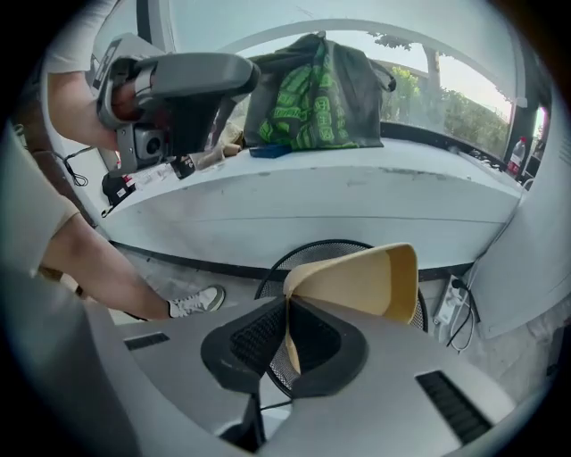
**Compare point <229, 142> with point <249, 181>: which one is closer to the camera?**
Point <249, 181>.

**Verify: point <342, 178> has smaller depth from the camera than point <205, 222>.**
Yes.

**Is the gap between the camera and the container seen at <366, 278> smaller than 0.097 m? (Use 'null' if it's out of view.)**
No.

